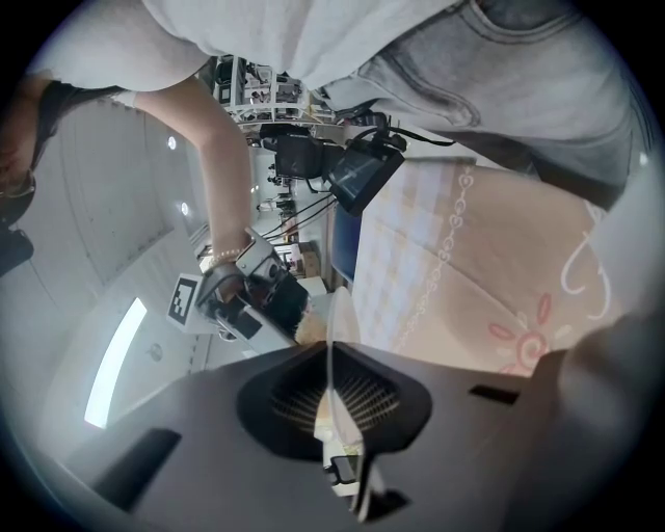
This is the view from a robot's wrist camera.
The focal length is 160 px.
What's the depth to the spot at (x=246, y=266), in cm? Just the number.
16.4
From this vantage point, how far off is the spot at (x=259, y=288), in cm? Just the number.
17.4
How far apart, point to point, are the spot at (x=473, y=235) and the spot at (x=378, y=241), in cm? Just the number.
22.6
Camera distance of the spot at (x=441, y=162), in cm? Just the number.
18.5
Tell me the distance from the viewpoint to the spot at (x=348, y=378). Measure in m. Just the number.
0.069
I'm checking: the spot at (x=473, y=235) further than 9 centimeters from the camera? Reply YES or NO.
YES
